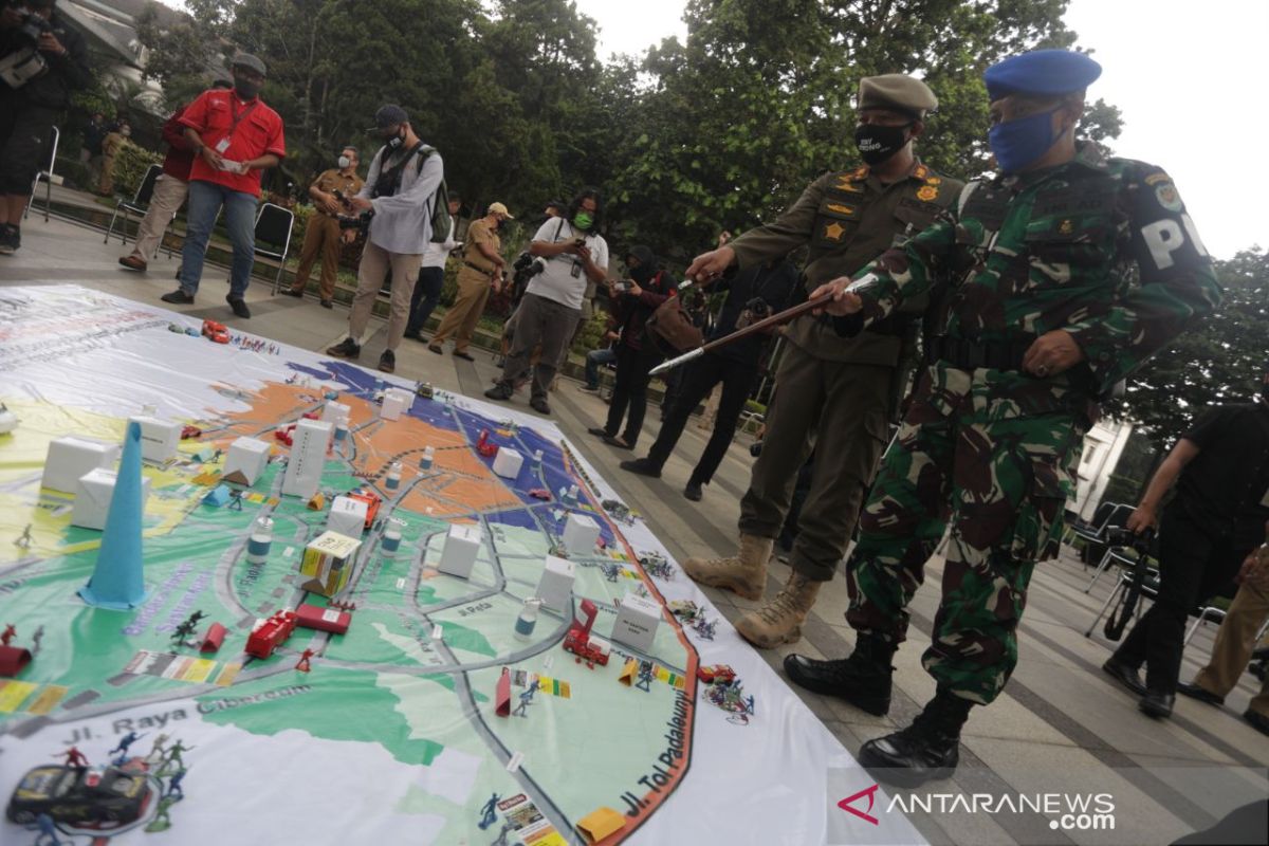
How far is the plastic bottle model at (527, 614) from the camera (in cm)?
224.2
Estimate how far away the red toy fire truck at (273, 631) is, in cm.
170.0
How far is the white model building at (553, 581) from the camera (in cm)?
248.8
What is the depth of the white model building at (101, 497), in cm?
199.0
